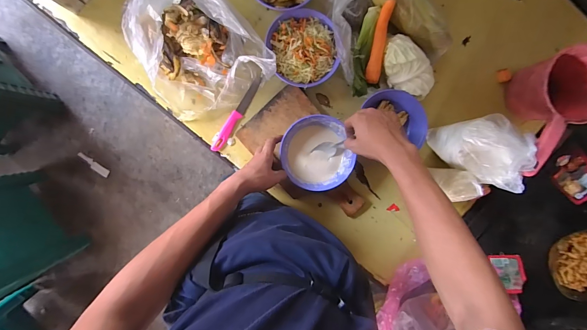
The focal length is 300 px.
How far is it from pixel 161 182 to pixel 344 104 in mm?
1116

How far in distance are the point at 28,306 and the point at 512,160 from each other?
6.691ft

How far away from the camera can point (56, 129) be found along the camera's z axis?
57.76 inches

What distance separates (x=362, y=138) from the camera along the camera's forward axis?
48.9cm

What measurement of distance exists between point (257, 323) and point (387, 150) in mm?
304

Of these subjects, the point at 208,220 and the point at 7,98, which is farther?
the point at 7,98

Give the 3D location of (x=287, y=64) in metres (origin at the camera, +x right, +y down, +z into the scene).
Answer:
(-0.010, -0.202, 0.599)

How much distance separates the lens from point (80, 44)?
62.2cm

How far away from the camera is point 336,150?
621 mm

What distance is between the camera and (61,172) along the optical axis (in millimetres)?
1367

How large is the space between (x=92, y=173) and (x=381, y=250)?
137.6 cm

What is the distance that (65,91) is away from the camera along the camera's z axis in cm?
145.8

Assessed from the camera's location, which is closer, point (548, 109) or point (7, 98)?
point (548, 109)

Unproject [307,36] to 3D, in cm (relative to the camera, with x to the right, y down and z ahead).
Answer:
(2.8, -25.5, 58.9)

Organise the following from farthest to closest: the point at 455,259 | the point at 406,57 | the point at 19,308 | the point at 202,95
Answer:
1. the point at 19,308
2. the point at 202,95
3. the point at 406,57
4. the point at 455,259

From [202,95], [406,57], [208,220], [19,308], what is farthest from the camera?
[19,308]

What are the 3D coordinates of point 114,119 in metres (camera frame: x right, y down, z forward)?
(-0.848, -0.216, 1.434)

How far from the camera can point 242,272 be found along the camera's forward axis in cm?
38.5

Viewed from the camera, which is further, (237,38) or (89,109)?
(89,109)

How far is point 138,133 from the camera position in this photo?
144.0cm

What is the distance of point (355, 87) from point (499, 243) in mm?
490

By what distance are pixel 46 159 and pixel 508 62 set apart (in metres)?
1.842

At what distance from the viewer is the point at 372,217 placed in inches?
26.62
